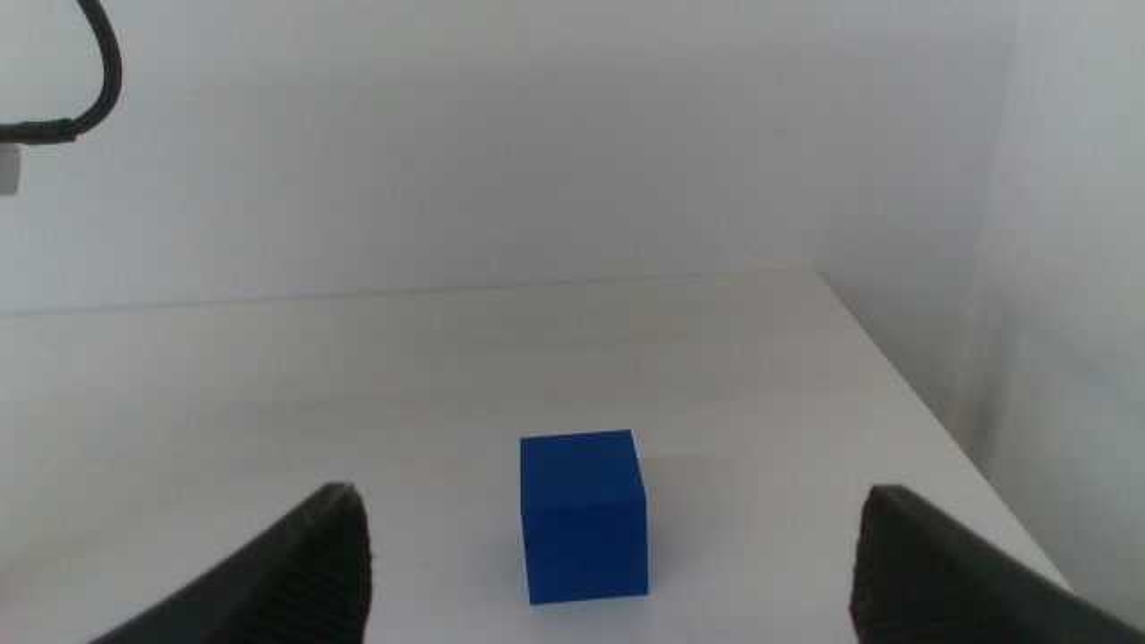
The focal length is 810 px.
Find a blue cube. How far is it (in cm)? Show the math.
Location: (582, 485)
Opposite edges: (577, 435), (591, 598)
Span in pixels = √((591 - 577)² + (598 - 435)²) = 164 px
Actual span ≈ 6.7 cm
Distance from the camera = focal length · actual span / span in pixels = 810 · 6.7 / 164 = 33.1 cm
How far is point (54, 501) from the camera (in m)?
0.423
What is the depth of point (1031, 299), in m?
0.573
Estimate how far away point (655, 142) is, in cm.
61.5
